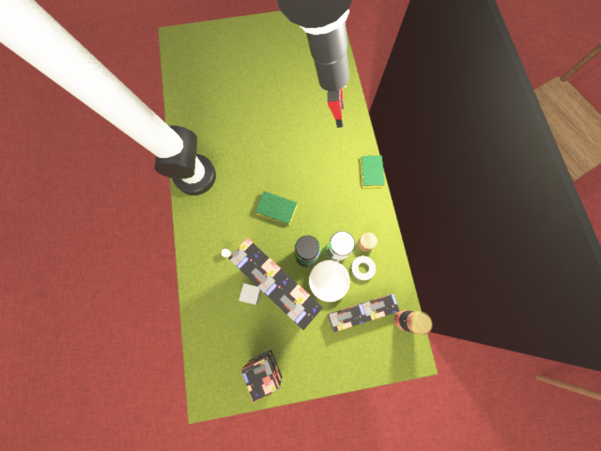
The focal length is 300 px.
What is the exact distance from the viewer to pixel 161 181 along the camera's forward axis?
1786 mm

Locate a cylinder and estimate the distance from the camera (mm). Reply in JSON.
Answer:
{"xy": [367, 241], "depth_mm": 846}

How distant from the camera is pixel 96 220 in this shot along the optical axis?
1.727 meters

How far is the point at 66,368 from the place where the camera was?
153.4cm

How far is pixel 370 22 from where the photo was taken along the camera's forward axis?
81.97 inches

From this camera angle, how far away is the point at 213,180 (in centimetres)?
92.2

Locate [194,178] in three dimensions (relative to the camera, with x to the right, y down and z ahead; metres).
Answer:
(-0.308, -0.136, 0.878)

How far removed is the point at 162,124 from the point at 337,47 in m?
0.431

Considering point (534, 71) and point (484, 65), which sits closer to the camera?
point (484, 65)

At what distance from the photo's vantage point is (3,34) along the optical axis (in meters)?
0.397

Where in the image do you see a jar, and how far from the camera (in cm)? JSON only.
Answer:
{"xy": [306, 251], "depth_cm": 73.5}

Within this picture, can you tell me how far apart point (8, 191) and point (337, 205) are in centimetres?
201.8

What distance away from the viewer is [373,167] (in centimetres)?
92.5

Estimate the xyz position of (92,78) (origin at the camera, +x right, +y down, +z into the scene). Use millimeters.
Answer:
(-346, -244, 501)

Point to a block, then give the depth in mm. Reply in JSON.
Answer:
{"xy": [250, 294], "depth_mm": 808}

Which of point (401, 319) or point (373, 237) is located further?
point (373, 237)

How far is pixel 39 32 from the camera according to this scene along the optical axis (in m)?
0.417

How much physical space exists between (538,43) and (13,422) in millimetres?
3776

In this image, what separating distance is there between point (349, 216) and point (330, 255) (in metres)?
0.154

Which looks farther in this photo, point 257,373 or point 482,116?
point 482,116
